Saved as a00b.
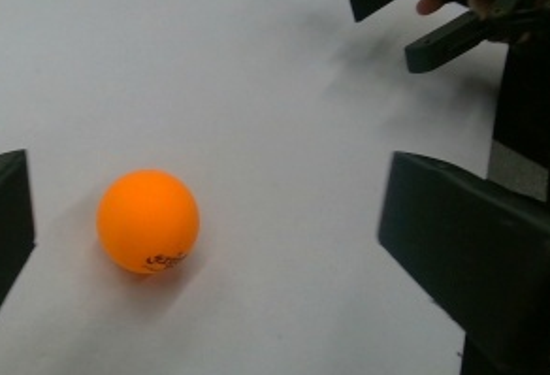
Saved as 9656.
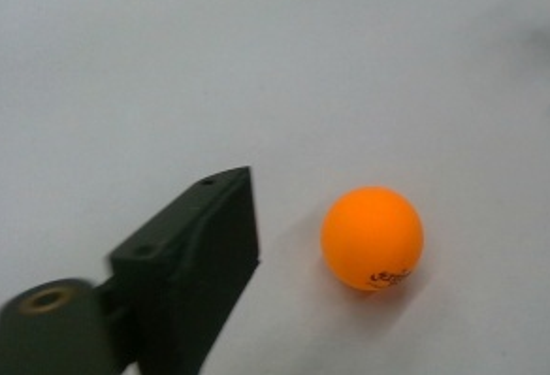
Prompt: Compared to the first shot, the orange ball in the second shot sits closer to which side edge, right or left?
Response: Right.

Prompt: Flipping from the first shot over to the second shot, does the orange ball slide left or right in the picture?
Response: Right.

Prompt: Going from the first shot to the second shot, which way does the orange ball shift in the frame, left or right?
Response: Right.

